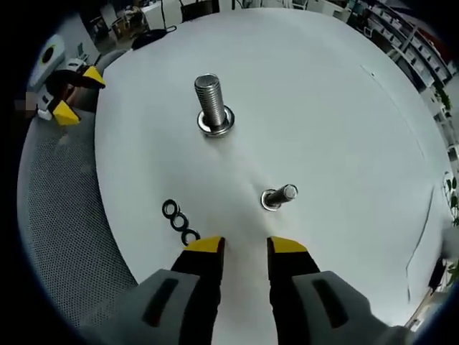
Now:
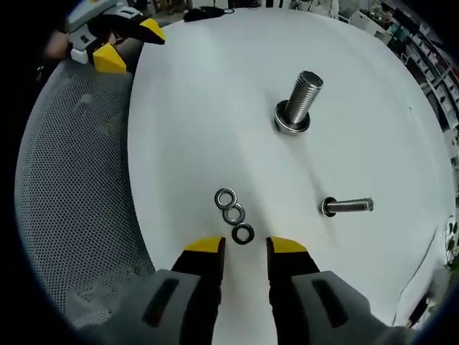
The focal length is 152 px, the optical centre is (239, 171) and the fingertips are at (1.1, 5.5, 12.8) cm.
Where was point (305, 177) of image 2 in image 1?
[238, 174]
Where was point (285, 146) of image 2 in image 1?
[215, 149]
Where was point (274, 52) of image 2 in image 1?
[208, 59]
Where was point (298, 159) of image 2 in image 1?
[229, 158]
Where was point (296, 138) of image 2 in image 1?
[226, 138]
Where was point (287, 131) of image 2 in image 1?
[213, 134]
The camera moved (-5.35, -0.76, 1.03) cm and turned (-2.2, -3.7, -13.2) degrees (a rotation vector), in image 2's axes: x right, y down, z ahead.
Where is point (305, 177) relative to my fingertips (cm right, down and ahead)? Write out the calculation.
Same point in image 1: (238, 174)
Lens distortion: small
With the camera's turn undone = (238, 174) rotated by (2.2, 3.7, 13.2) degrees = (248, 169)
Parallax in x = 248 - 305 = -57 px
Pixels from centre = 248 - 239 = 9 px
Depth = (focal length · move right - pixels from centre · move ahead) / parallax = (152 · (-5.35) - 9 · 1.03) / (-57) = (-813.2 - 9.27) / (-57) = -822.47 / (-57) = 14.4 cm
Right of the camera ≈ 6.7 cm
Down from the camera ≈ 0.6 cm
Offset = (right, down, depth) - fingertips = (6.7, 0.6, 14.4) - (1.1, 5.5, 12.8) = (5.6, -4.9, 1.6) cm
Between the fingers? no
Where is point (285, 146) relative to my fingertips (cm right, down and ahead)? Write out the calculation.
Same point in image 1: (215, 149)
Lens distortion: small
With the camera's turn undone = (215, 149) rotated by (2.2, 3.7, 13.2) degrees = (231, 139)
Parallax in x = 231 - 285 = -54 px
Pixels from centre = 231 - 239 = -8 px
Depth = (focal length · move right - pixels from centre · move ahead) / parallax = (152 · (-5.35) - (-8) · 1.03) / (-54) = (-813.2 - (-8.24)) / (-54) = -804.96 / (-54) = 14.9 cm
Right of the camera ≈ 4.8 cm
Down from the camera ≈ -2.6 cm
Offset = (right, down, depth) - fingertips = (4.8, -2.6, 14.9) - (1.1, 5.5, 12.8) = (3.7, -8.1, 2.1) cm
Between the fingers? no
